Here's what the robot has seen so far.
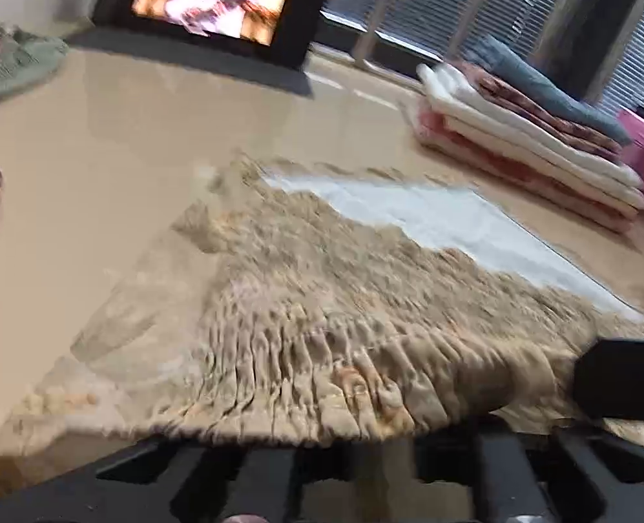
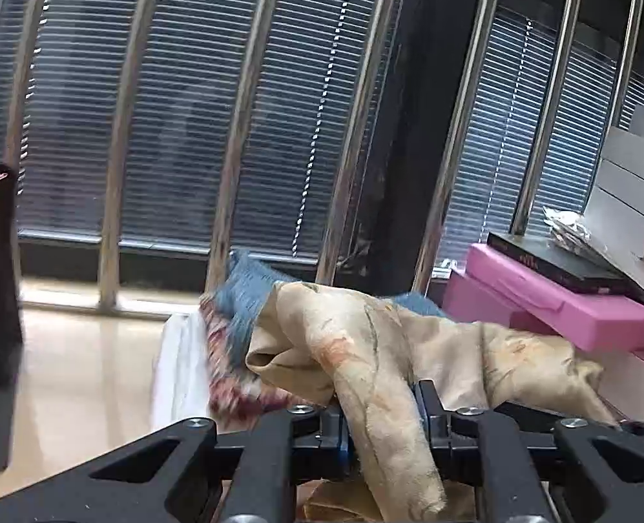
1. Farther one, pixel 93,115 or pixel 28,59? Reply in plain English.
Pixel 93,115 is deeper.
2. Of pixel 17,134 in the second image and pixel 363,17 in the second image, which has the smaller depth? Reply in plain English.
Pixel 17,134 in the second image is closer to the camera.
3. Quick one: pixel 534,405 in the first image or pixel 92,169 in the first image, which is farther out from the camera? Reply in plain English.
Pixel 92,169 in the first image is farther.
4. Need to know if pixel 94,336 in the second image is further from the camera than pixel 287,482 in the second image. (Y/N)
Y.
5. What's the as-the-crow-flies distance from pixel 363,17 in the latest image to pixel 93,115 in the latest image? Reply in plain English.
Roughly 0.368 m.
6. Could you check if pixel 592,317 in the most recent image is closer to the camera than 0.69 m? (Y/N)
Y.
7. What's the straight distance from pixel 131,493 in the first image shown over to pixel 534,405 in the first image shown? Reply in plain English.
About 0.081 m.
